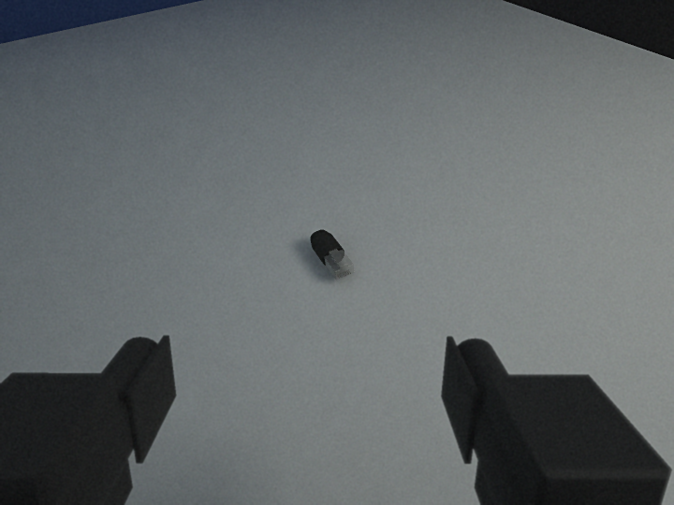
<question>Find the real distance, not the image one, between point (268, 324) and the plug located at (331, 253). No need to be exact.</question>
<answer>Roughly 5 centimetres.</answer>
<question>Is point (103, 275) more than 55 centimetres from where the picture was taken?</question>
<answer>No.</answer>
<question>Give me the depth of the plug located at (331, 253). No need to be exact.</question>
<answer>Roughly 27 centimetres.</answer>
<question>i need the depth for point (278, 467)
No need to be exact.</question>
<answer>Roughly 20 centimetres.</answer>
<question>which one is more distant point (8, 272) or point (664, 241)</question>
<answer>Point (8, 272).</answer>
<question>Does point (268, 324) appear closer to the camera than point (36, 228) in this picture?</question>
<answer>Yes.</answer>
